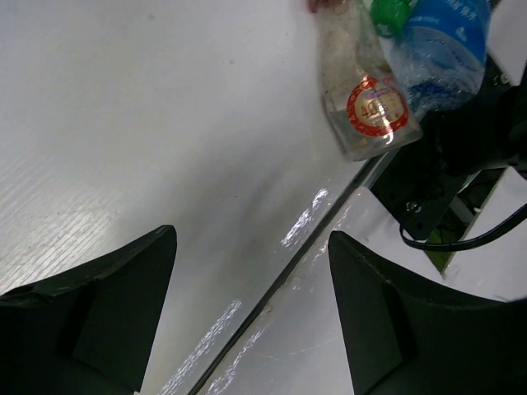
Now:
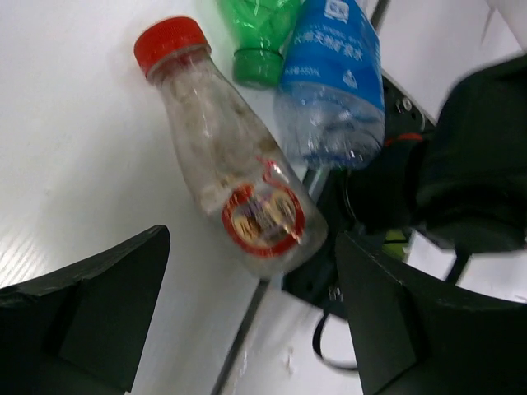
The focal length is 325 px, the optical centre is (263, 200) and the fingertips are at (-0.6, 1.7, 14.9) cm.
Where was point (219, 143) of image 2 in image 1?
[358, 45]
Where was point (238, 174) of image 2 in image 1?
[367, 71]
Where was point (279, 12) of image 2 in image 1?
out of view
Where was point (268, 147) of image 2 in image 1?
[386, 70]
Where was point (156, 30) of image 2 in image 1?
out of view
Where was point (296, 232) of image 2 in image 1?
[400, 122]
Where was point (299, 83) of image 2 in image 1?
[420, 27]
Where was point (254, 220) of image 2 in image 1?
[372, 103]
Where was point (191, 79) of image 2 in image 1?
[345, 3]
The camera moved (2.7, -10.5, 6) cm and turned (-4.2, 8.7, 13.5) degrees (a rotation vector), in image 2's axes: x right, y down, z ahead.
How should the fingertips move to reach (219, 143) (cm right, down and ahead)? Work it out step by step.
Match in image 1: (358, 45)
Lens distortion: small
Without the rotation = (358, 45) rotated by (4.2, -8.7, -13.5) degrees = (268, 6)
Shift in y = 6 − 143 = -137 px
Pixels from centre = 6 − 200 = -194 px
Depth = (focal length × move down − pixels from centre × move ahead) / shift = (325 × (-10.5) − (-194) × 6) / (-137) = (-3412.5 − (-1164)) / (-137) = -2248.5 / (-137) = 16.4 cm
Right of the camera = (x − centre x) × depth / focal length = (219 − 263) × 16.4 / 325 = -2.2 cm
Down from the camera = (y − centre y) × depth / focal length = (143 − 200) × 16.4 / 325 = -2.9 cm
From the fingertips = (right, down, depth) − fingertips = (-2.2, -2.9, 16.4) − (-0.6, 1.7, 14.9) = (-1.6, -4.6, 1.5) cm
Would closing now pinch that exact spot? no
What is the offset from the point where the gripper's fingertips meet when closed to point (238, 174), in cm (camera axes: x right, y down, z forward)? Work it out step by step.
Match in image 1: (367, 71)
Lens distortion: small
Without the rotation = (367, 71) rotated by (4.2, -8.7, -13.5) degrees = (282, 32)
Shift in y = 32 − 174 = -142 px
Pixels from centre = 32 − 200 = -168 px
Depth = (focal length × move down − pixels from centre × move ahead) / shift = (325 × (-10.5) − (-168) × 6) / (-142) = (-3412.5 − (-1008)) / (-142) = -2404.5 / (-142) = 16.9 cm
Right of the camera = (x − centre x) × depth / focal length = (238 − 263) × 16.9 / 325 = -1.3 cm
Down from the camera = (y − centre y) × depth / focal length = (174 − 200) × 16.9 / 325 = -1.4 cm
From the fingertips = (right, down, depth) − fingertips = (-1.3, -1.4, 16.9) − (-0.6, 1.7, 14.9) = (-0.7, -3.1, 2.0) cm
Would closing now pinch that exact spot? no
